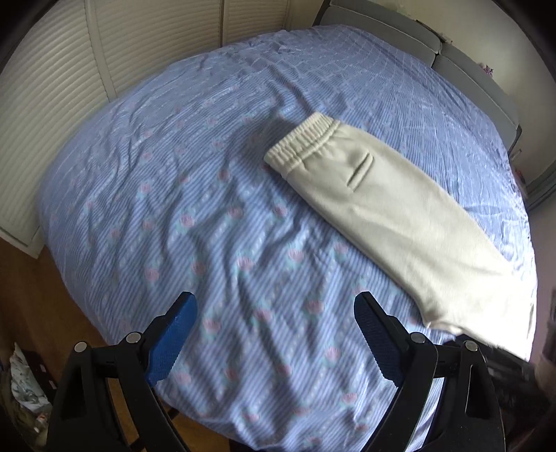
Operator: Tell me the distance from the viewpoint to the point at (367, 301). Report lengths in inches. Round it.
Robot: 4 inches.
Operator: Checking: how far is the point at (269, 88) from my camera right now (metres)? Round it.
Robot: 0.42 metres.
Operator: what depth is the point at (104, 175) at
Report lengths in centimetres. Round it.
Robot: 29 centimetres.
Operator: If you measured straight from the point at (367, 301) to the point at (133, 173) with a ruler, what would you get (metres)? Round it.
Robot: 0.38 metres.
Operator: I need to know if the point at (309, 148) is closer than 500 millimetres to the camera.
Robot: Yes.
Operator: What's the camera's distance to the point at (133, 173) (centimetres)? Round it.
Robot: 30 centimetres.
